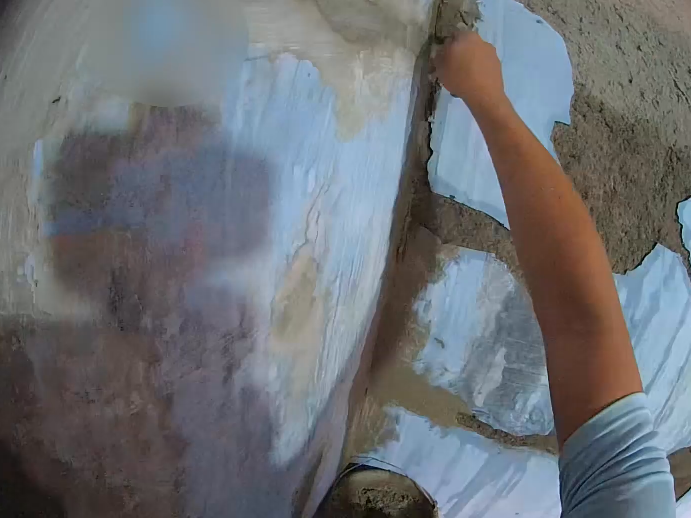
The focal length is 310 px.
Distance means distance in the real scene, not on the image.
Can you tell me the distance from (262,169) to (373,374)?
1.671 ft

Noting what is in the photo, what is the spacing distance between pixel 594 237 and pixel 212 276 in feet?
0.934

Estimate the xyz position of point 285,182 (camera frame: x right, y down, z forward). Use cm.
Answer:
(-3.5, -4.4, 17.3)

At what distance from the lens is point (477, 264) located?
0.466m

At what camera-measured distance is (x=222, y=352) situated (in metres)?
0.153

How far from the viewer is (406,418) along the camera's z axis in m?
0.570

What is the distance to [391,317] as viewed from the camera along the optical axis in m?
0.543

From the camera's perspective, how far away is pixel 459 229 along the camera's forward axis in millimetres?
472

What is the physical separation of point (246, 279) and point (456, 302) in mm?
413

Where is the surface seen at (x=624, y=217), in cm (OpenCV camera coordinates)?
(45.7, -8.1, 35.0)

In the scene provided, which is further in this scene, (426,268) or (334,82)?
(426,268)

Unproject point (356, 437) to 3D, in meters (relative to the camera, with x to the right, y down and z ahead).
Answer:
(0.018, 0.408, 0.621)

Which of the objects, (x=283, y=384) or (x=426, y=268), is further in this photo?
(x=426, y=268)

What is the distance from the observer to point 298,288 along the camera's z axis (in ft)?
0.738

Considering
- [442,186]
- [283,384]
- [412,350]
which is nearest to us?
[283,384]

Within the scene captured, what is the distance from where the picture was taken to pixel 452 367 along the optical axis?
514mm

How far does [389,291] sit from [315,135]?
38.7cm

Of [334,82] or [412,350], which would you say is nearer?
[334,82]

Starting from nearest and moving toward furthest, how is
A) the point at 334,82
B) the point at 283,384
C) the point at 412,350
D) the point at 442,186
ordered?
the point at 334,82, the point at 283,384, the point at 442,186, the point at 412,350

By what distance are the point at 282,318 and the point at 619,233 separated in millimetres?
527

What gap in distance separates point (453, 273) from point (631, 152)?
40.4cm

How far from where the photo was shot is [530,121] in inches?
15.66

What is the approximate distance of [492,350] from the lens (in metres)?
0.482
